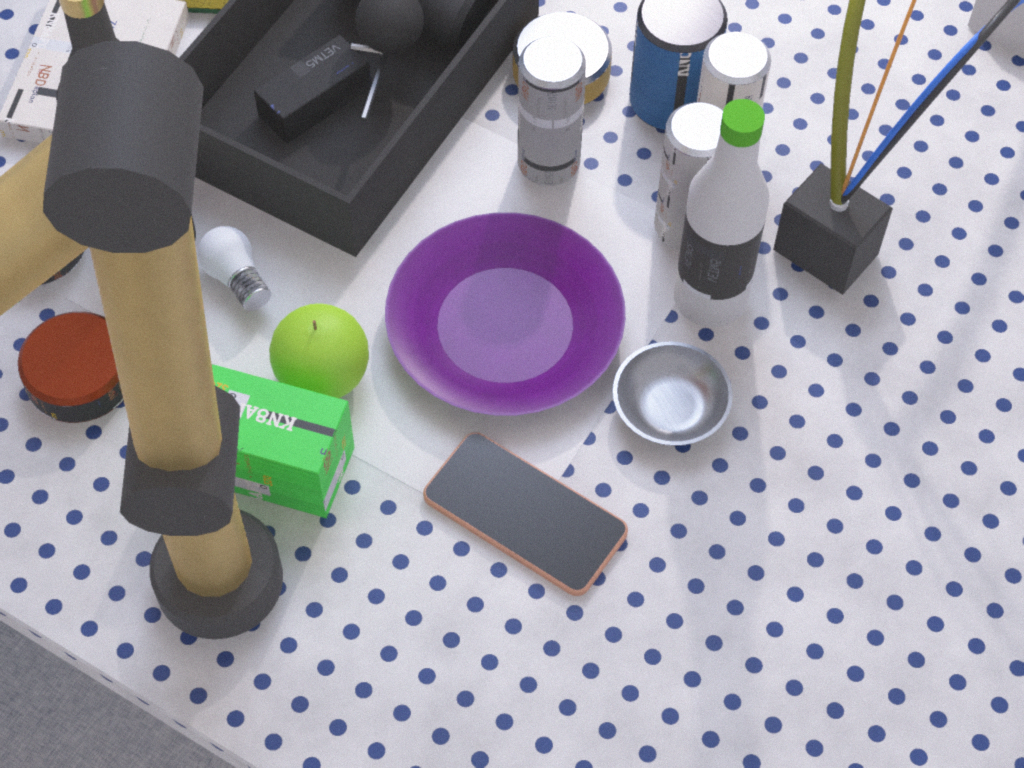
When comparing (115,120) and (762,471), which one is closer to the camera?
(115,120)

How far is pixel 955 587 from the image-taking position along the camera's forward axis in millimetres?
1370

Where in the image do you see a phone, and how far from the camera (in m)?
(526,513), 1.388 m

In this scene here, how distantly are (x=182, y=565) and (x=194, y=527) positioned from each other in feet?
0.315

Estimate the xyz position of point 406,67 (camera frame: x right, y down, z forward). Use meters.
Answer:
(-0.092, -0.275, 1.610)

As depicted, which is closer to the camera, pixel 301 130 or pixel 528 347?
pixel 528 347

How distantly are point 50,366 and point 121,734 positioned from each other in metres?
0.956

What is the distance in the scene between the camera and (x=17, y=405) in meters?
1.442

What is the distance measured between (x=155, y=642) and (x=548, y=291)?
1.367 feet

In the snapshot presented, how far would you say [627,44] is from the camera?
5.347 ft

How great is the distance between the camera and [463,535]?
1.388m

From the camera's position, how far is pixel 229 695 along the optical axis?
1.324 m

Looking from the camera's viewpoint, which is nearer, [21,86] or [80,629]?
[80,629]

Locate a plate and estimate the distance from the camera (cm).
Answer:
(505, 313), 148.2 cm

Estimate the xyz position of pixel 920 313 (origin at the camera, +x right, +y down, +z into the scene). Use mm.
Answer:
(328, -57, 1490)

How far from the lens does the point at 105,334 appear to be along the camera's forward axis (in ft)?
4.706

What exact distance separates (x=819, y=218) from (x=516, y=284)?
246 millimetres

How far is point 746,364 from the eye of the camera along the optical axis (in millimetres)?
1465

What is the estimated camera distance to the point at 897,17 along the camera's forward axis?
5.405 feet
